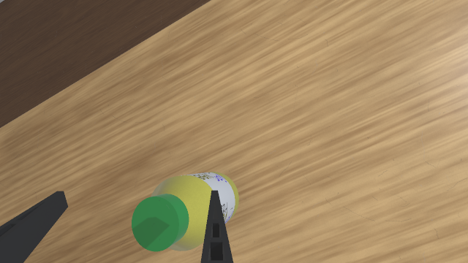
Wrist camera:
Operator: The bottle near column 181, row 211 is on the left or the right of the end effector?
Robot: right
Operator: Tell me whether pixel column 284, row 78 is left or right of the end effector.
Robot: right
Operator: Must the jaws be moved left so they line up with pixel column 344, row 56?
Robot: no
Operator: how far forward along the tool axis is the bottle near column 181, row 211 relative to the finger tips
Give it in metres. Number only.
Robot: 0.020
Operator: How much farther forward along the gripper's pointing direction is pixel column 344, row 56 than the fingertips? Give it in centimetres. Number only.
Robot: 13.4
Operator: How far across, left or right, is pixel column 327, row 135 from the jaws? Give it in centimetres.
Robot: right 12.6
